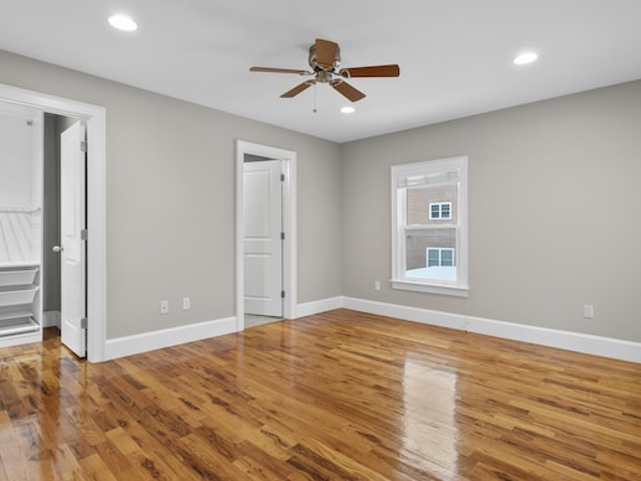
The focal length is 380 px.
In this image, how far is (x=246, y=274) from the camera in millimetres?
5522

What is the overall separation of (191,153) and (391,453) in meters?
3.41

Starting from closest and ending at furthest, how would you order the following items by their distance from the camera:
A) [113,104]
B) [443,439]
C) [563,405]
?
1. [443,439]
2. [563,405]
3. [113,104]

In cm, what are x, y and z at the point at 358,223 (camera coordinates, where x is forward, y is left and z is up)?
(575, -58, 25)

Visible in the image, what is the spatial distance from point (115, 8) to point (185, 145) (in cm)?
175

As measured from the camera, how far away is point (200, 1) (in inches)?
90.1

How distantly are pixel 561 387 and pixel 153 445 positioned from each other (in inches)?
113

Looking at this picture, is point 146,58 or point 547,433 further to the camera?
point 146,58

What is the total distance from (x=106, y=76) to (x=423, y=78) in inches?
113

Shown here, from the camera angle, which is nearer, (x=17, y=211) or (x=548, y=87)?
(x=548, y=87)

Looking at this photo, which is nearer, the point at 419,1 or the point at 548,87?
the point at 419,1

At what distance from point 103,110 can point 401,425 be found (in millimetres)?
3541

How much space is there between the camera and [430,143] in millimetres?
4911

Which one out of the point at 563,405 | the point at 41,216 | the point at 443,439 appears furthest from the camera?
the point at 41,216

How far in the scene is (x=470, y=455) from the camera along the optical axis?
2.04m

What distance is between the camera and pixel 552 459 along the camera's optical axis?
200cm

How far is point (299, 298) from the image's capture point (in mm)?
5324

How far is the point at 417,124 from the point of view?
492cm

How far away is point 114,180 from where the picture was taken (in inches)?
139

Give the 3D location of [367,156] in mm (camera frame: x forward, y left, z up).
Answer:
(5611, -692, 1237)

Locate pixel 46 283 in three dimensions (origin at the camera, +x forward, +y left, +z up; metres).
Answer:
(4.75, 3.42, -0.53)

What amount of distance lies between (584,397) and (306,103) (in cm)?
354

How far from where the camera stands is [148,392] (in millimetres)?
2821
